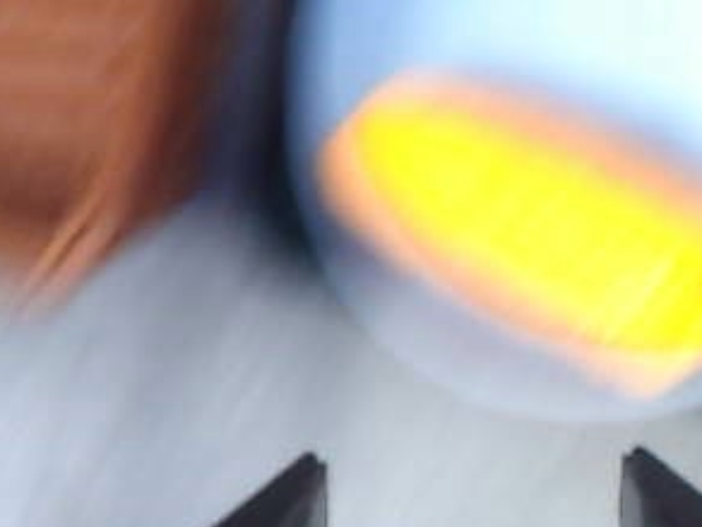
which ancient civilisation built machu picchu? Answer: machu picchu was built by the inca.
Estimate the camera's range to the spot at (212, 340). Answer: 38.6 centimeters
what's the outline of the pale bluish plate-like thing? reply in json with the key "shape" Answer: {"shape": "round"}
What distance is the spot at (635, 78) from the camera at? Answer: 30.1 centimeters
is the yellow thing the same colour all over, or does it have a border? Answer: it has an orange border around its bright yellow middle.
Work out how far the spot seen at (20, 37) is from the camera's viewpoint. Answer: 45.7 centimeters
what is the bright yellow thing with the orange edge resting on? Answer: it's on a pale bluish, plate-like thing.
